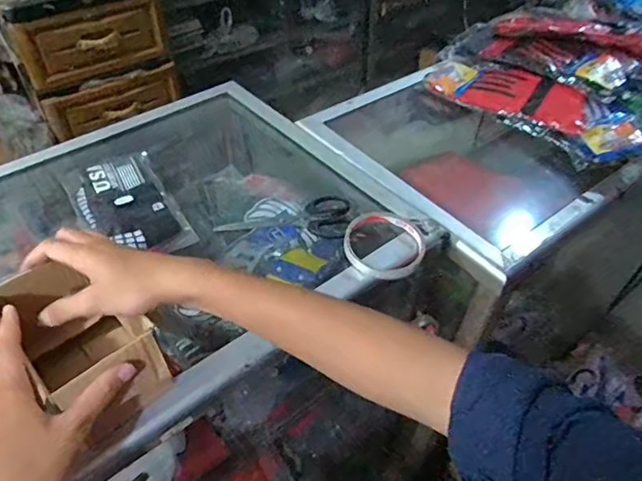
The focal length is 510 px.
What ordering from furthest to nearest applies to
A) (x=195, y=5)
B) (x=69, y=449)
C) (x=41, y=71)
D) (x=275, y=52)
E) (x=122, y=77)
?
1. (x=275, y=52)
2. (x=195, y=5)
3. (x=122, y=77)
4. (x=41, y=71)
5. (x=69, y=449)

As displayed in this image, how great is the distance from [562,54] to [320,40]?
61.72 inches

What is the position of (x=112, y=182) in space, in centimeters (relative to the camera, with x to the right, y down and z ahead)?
(-24.4, -6.8, 58.6)

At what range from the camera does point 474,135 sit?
2.676 ft

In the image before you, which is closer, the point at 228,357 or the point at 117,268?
the point at 117,268

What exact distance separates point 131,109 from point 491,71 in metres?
1.251

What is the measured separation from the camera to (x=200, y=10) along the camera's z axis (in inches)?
71.15

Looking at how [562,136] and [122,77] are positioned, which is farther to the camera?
[122,77]

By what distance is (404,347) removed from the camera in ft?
1.210

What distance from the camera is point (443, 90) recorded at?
779mm

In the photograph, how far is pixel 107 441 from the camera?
1.283ft

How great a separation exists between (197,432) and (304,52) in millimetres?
1603

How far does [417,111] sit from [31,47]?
1.119m

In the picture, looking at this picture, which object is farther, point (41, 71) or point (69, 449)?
point (41, 71)

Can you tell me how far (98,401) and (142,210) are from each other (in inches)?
10.25

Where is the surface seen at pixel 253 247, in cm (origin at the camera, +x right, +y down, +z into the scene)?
(-8.4, 0.9, 63.3)

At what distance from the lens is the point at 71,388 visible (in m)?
0.347

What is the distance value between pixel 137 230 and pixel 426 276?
0.339m

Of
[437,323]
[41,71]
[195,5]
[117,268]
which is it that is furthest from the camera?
[195,5]

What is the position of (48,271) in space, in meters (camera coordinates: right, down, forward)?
(-0.231, 0.026, 0.421)

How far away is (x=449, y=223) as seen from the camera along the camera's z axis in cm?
59.4

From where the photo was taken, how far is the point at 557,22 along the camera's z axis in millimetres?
737

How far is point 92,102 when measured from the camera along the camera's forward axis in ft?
5.061
